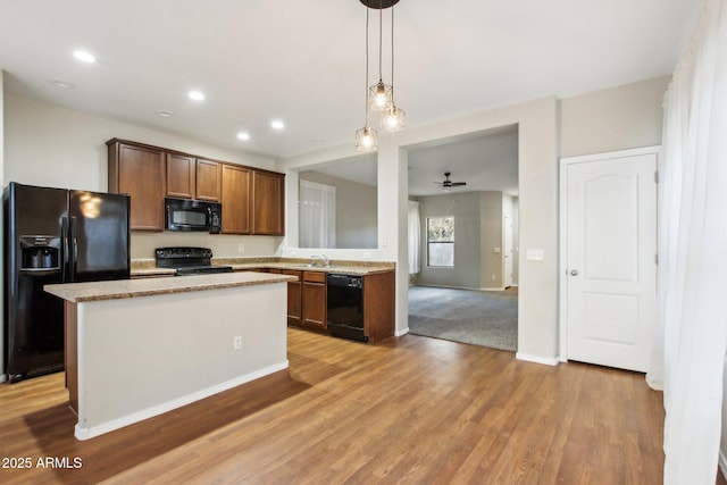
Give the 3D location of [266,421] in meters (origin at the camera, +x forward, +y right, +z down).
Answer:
(2.37, -0.66, 1.23)

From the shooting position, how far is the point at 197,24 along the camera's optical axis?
7.72 ft

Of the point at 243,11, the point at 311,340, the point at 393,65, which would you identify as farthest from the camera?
the point at 311,340

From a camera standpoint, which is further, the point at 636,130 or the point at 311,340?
the point at 311,340

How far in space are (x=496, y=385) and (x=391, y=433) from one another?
3.99 ft

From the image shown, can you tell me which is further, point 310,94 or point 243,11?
point 310,94

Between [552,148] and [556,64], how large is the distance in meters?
0.86

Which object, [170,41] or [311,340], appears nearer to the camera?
[170,41]

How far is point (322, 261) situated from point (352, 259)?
0.63 m

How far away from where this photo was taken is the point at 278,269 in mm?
5234

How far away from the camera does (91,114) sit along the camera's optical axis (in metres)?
3.96

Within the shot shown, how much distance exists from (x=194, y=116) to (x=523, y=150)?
12.2 ft

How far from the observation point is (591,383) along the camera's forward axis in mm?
3020

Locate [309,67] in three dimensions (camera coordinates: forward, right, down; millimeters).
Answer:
(2945, -458, -1486)

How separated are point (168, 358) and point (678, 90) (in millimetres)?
4167

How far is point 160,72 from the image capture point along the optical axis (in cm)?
300

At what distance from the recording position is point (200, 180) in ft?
15.8

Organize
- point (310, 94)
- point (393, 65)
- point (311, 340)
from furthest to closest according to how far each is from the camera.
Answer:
point (311, 340)
point (310, 94)
point (393, 65)

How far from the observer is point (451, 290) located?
9164 millimetres

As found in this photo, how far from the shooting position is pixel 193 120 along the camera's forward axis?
4.20 metres

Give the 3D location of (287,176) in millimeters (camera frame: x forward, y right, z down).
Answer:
(5980, -1303, -1137)

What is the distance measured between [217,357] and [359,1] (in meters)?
2.78

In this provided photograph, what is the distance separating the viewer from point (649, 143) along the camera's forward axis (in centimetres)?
314
